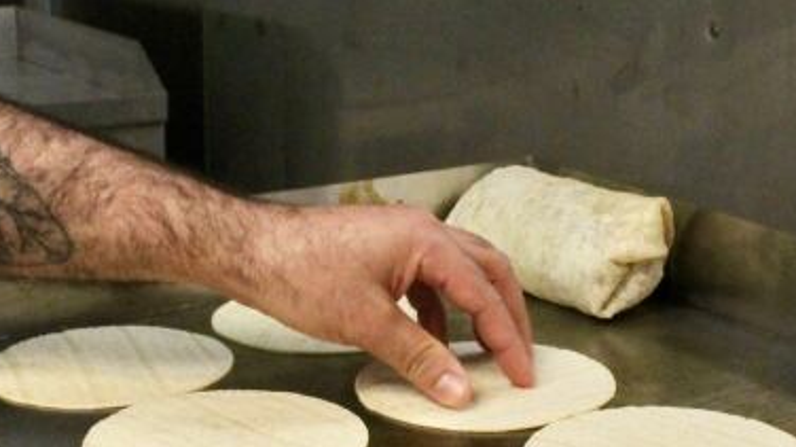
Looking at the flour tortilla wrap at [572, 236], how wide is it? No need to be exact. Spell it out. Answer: Seven centimetres.
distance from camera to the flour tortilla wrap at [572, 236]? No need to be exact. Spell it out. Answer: One hundred forty-five centimetres.
